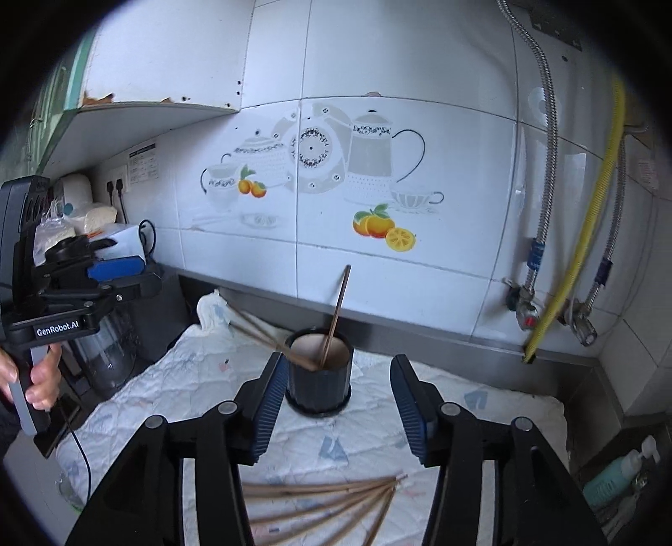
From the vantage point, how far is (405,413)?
0.300 ft

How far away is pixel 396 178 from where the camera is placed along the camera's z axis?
0.340m

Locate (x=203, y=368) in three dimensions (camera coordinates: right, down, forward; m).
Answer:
(-0.261, 0.153, 0.438)

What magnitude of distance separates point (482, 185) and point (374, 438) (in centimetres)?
40.3

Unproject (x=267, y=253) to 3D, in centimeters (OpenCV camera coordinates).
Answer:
(-13.2, -6.8, 47.0)

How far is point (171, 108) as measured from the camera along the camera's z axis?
0.805ft

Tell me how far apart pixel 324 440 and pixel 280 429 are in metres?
0.070

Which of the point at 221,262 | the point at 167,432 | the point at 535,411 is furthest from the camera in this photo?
the point at 221,262

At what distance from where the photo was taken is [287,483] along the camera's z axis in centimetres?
26.9

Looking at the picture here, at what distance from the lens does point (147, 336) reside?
410 mm

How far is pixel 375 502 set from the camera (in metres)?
0.248

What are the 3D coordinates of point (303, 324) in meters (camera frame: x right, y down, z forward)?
(-0.062, 0.064, 0.475)

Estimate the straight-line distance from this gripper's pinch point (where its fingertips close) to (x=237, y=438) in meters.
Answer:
0.070

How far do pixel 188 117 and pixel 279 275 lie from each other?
359 mm

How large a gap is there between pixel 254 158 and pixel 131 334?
42.8cm

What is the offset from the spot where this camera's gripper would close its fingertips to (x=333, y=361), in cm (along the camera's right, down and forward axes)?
(-0.7, 7.4, 26.0)

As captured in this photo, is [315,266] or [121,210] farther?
[121,210]

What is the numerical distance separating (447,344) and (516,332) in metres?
0.134

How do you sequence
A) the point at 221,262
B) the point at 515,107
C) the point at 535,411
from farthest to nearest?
the point at 221,262, the point at 535,411, the point at 515,107

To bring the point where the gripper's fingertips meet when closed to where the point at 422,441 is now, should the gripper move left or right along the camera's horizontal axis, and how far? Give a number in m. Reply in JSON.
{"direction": "right", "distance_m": 0.026}

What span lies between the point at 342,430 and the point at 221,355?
0.284 metres

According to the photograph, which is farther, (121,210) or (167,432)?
(121,210)

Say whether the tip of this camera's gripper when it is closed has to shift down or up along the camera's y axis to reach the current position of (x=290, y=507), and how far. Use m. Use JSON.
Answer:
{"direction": "down", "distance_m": 0.239}

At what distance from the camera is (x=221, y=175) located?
42.7cm

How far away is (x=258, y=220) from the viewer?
1.457 ft

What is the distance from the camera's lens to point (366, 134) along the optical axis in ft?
1.060
